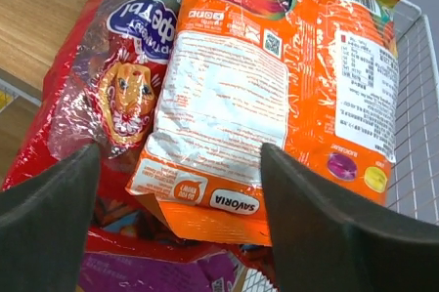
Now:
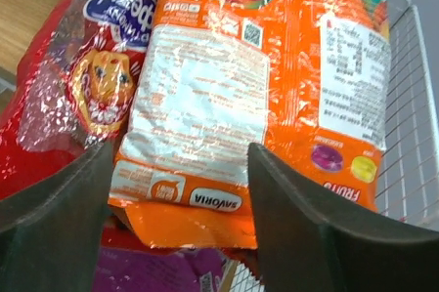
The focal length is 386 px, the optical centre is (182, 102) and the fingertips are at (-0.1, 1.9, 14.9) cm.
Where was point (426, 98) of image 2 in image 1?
[437, 111]
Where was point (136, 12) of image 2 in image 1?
[156, 24]
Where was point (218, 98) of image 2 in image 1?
[241, 102]
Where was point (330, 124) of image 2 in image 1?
[346, 134]
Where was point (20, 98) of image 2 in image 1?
[48, 110]
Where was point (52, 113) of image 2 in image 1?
[80, 125]
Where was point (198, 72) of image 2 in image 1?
[222, 77]
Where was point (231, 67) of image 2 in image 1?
[253, 74]
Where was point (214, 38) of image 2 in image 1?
[237, 45]
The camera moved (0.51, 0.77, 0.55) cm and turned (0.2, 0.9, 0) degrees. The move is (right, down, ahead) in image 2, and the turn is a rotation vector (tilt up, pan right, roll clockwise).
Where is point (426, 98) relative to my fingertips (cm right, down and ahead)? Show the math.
Same point in image 1: (437, 111)
Lens distortion: too large to triangulate
Estimated depth ≈ 20.7 cm
Right of the camera ≈ 13.3 cm
Down from the camera ≈ -0.3 cm
From the fingertips = (right, down, depth) - fingertips = (13.3, -0.3, 20.7) - (-0.1, 1.9, 14.9) = (13.4, -2.2, 5.8) cm
Between the fingers? no
